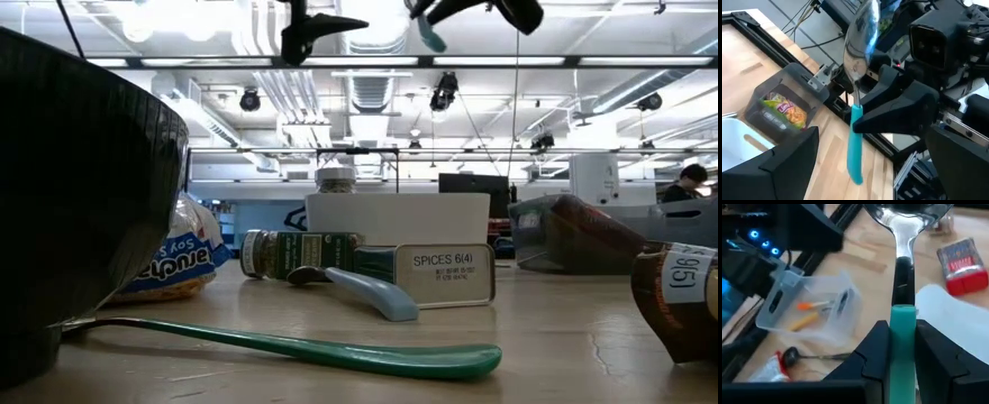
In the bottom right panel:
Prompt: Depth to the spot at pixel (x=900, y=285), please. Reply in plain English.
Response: It's 4.2 inches away.

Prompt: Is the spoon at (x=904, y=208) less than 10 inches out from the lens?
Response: Yes.

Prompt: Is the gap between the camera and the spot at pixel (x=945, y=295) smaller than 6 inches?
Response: No.

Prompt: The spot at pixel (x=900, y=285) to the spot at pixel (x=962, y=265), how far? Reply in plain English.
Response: Around 12.1 inches.

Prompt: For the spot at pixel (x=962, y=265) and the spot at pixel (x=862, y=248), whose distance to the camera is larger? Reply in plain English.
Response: The spot at pixel (x=862, y=248) is farther.

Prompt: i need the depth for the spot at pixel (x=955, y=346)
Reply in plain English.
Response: Estimated at 3.0 inches.

